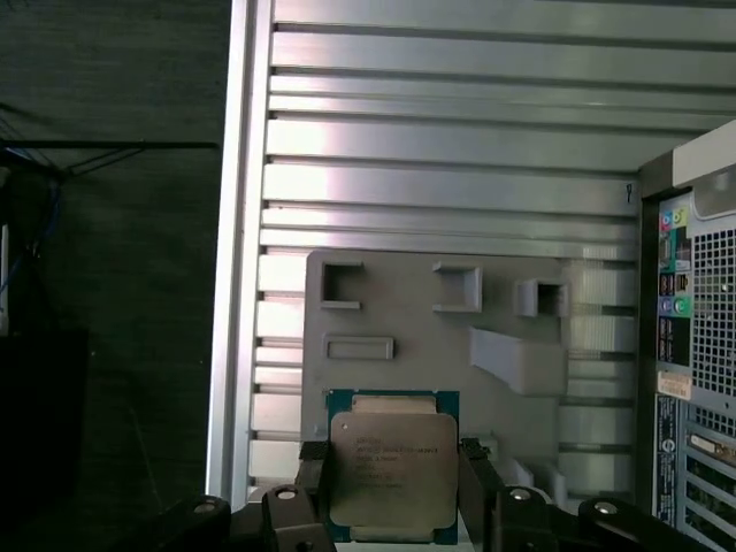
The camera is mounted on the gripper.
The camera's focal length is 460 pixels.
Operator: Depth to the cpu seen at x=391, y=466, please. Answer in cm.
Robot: Depth: 15.1 cm.
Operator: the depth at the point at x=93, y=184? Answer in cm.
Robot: About 127.1 cm from the camera.
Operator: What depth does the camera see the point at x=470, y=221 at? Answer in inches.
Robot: Looks like 15.7 in.
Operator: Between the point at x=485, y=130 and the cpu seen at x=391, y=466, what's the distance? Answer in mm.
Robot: Somewhere around 332 mm.
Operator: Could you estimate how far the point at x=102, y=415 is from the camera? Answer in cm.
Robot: 123.0 cm.
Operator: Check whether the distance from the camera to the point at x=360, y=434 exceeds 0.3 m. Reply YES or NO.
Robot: NO.
